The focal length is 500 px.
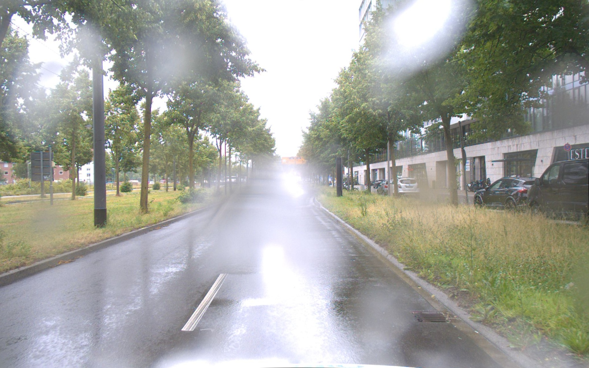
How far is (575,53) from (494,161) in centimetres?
3842

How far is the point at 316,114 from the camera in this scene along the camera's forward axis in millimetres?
47806

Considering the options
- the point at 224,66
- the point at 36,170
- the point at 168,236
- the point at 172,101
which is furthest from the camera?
the point at 36,170

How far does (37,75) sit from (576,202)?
29494 mm

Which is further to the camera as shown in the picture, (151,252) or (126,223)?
(126,223)

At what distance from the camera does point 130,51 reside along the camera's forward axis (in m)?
11.2

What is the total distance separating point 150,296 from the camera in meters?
6.52

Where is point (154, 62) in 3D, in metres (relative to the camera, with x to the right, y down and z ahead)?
(-5.55, -4.36, 19.04)

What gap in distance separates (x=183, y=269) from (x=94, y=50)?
212 inches

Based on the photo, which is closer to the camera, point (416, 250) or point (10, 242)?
point (416, 250)

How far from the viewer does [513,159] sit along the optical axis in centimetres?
4289

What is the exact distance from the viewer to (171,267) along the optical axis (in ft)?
28.1

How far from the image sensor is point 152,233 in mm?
13592

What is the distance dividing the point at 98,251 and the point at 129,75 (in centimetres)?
884

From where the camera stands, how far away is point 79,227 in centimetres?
1466

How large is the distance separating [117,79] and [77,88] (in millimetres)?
22390

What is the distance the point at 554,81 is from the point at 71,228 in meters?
14.2

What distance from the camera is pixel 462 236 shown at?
413 inches

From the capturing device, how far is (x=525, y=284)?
608 centimetres

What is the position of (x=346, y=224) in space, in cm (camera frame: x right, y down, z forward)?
(169, 148, 1767)

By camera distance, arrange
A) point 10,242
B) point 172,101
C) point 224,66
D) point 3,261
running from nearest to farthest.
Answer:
point 3,261
point 10,242
point 224,66
point 172,101

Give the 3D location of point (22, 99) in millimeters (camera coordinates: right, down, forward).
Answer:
(-17487, -4925, 31261)

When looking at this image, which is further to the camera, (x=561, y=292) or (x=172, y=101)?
(x=172, y=101)
